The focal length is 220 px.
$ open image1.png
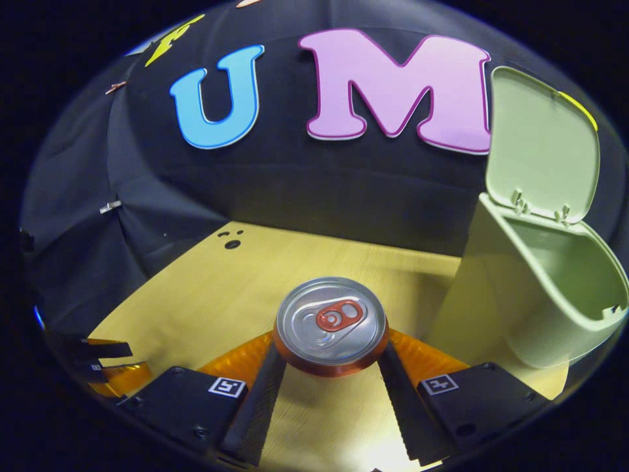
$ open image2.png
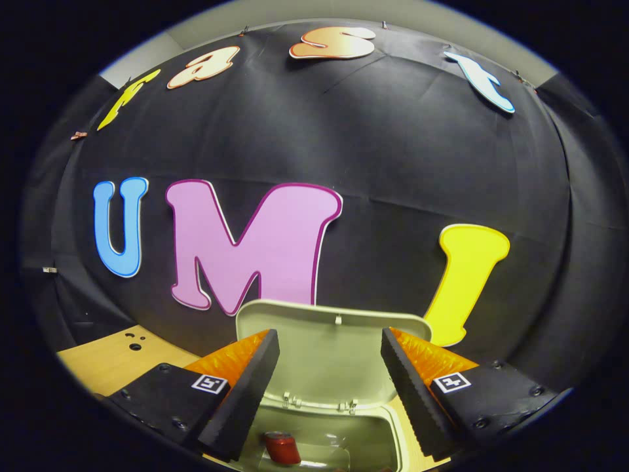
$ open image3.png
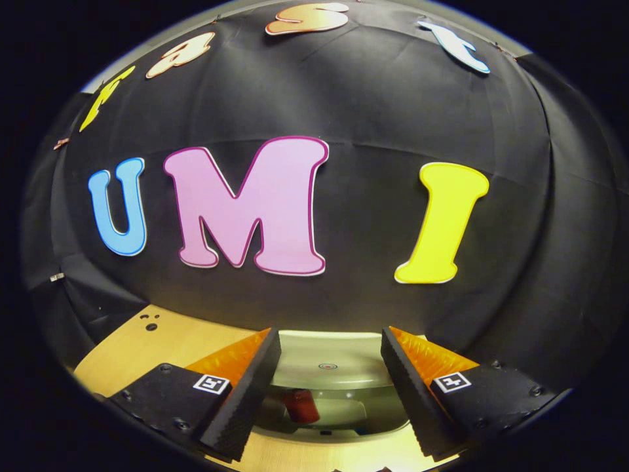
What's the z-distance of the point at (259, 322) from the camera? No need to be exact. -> 22 in
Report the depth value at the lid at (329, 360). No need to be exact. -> 5 in
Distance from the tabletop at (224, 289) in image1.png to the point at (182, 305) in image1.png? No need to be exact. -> 5 in
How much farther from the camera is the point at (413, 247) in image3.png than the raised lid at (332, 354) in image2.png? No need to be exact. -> 8 in
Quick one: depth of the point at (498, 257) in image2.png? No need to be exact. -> 11 in
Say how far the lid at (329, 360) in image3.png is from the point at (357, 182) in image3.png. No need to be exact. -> 12 in
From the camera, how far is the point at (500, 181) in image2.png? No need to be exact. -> 10 in
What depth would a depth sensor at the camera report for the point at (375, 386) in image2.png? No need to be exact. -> 7 in
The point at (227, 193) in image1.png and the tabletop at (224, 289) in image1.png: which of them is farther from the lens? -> the point at (227, 193) in image1.png
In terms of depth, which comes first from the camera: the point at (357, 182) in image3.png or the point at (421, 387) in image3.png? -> the point at (421, 387) in image3.png
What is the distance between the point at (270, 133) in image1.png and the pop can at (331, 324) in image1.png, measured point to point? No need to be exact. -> 17 in
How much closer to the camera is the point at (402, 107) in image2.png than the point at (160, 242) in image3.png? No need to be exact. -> 6 in
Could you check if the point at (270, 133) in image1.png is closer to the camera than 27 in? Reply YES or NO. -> YES
